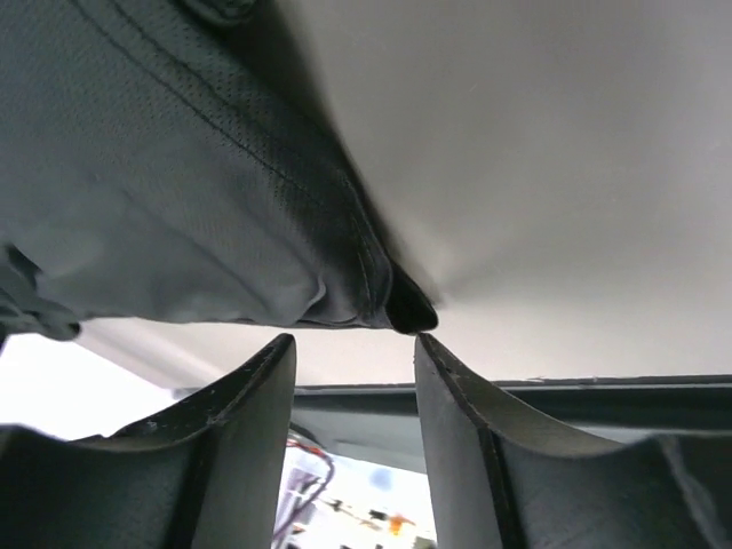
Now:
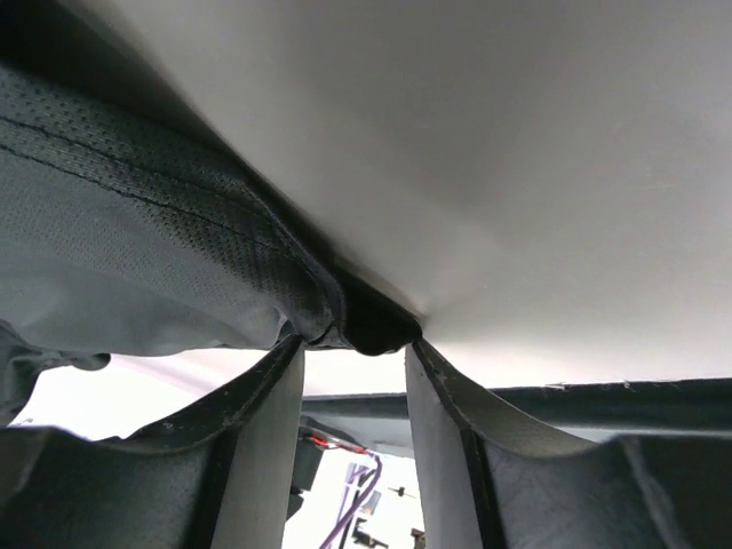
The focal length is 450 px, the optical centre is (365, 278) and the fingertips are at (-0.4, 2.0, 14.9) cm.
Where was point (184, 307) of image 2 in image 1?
[228, 272]
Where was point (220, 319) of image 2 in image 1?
[255, 291]
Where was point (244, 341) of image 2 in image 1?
[266, 316]
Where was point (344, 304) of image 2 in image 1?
[391, 283]
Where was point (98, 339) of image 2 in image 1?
[118, 298]
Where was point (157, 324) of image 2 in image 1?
[185, 289]
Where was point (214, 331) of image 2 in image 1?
[242, 302]
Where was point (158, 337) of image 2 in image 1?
[181, 303]
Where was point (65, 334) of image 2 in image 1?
[85, 291]
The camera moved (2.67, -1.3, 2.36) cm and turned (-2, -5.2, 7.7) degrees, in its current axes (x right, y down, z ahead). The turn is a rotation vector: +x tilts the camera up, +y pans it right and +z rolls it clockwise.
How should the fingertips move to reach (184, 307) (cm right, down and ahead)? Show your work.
Same point in image 1: (228, 272)
Lens distortion: small
Corrected for the turn = (228, 272) rotated by (2, 5.2, -7.7) degrees = (271, 272)
Disparity in x = 271 - 184 = 87 px
Pixels from centre = 271 - 365 = -94 px
Depth = (focal length · move right - pixels from centre · move ahead) / disparity = (450 · 2.67 - (-94) · 2.36) / 87 = (1201.5 - (-221.84)) / 87 = 1423.34 / 87 = 16.4 cm
Right of the camera = (x - centre x) · depth / focal length = (184 - 365) · 16.4 / 450 = -6.6 cm
Down from the camera = (y - centre y) · depth / focal length = (307 - 278) · 16.4 / 450 = 1.1 cm
From the fingertips = (right, down, depth) - fingertips = (-6.6, 1.1, 16.4) - (-0.4, 2.0, 14.9) = (-6.2, -0.9, 1.5) cm
Between the fingers? no
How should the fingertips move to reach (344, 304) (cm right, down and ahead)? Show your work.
Same point in image 1: (391, 283)
Lens distortion: small
Corrected for the turn = (391, 283) rotated by (2, 5.2, -7.7) degrees = (432, 261)
Disparity in x = 432 - 344 = 88 px
Pixels from centre = 432 - 365 = 67 px
Depth = (focal length · move right - pixels from centre · move ahead) / disparity = (450 · 2.67 - 67 · 2.36) / 88 = (1201.5 - 158.12) / 88 = 1043.38 / 88 = 11.9 cm
Right of the camera = (x - centre x) · depth / focal length = (344 - 365) · 11.9 / 450 = -0.6 cm
Down from the camera = (y - centre y) · depth / focal length = (304 - 278) · 11.9 / 450 = 0.7 cm
From the fingertips = (right, down, depth) - fingertips = (-0.6, 0.7, 11.9) - (-0.4, 2.0, 14.9) = (-0.2, -1.3, -3.0) cm
Between the fingers? no
